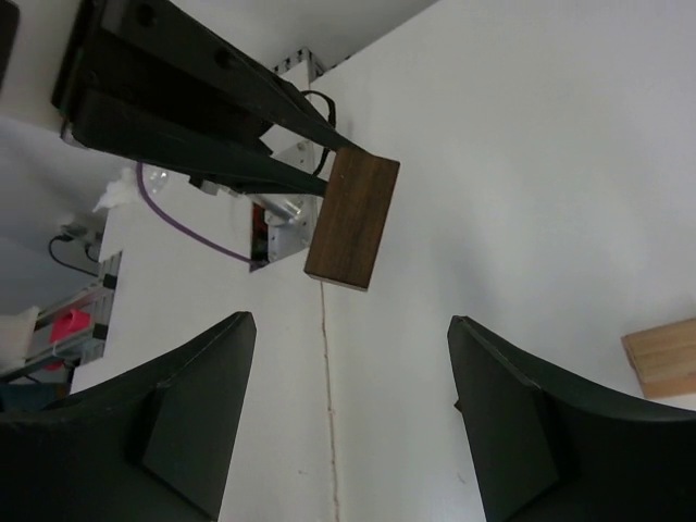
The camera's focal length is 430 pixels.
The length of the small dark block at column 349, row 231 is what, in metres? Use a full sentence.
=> The longest side of the small dark block at column 349, row 231 is approximately 0.060 metres.
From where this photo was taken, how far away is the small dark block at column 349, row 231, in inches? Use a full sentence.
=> The distance between the lens and the small dark block at column 349, row 231 is 7.4 inches.
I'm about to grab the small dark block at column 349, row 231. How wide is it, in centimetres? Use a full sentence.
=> Edge to edge, the small dark block at column 349, row 231 spans 2.8 centimetres.
